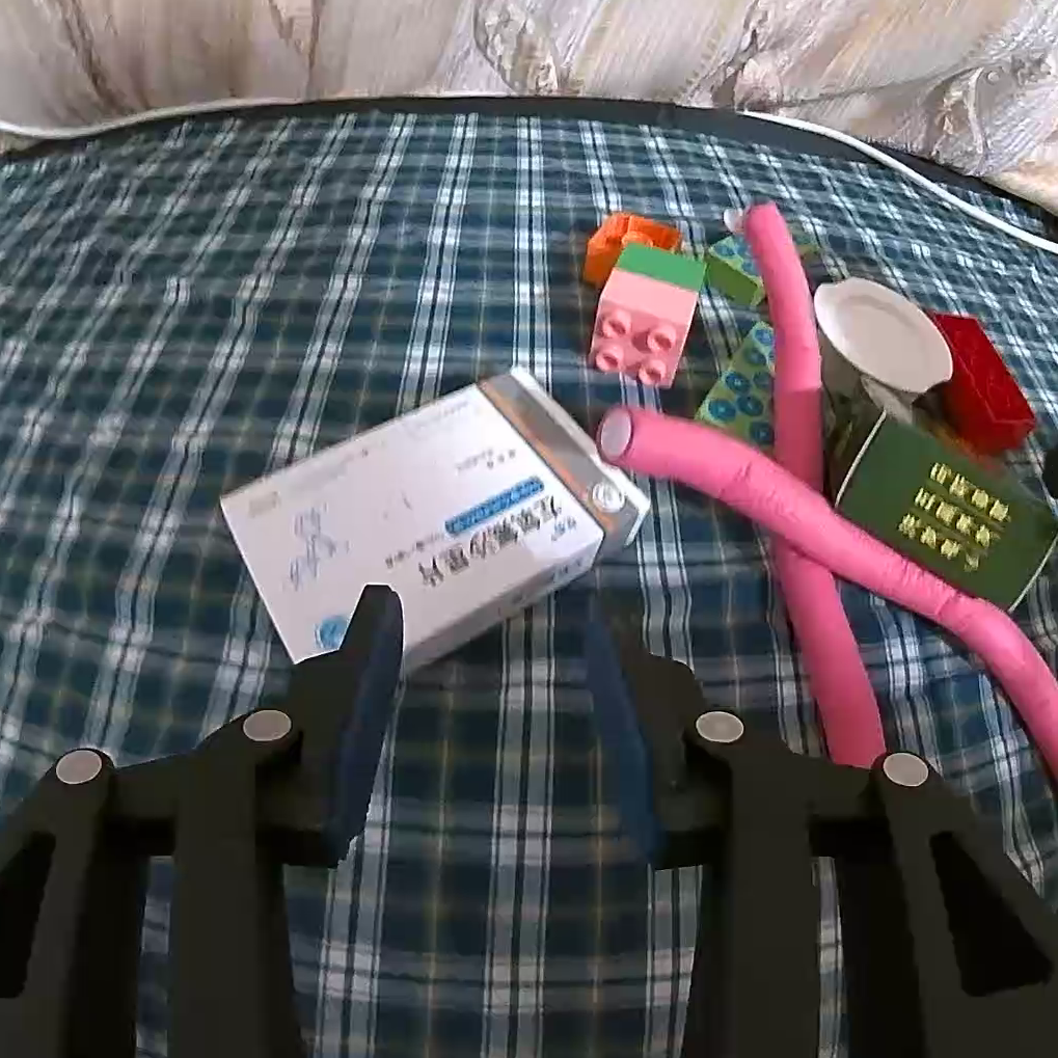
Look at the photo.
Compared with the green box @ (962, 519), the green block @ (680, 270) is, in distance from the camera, farther.
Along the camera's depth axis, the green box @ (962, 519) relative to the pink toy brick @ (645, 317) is closer.
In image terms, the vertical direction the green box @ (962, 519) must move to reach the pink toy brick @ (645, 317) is up.
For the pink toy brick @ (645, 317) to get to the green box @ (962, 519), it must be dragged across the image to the right.
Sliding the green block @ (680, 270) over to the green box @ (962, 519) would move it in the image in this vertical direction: down.
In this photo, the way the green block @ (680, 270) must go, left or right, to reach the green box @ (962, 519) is right.
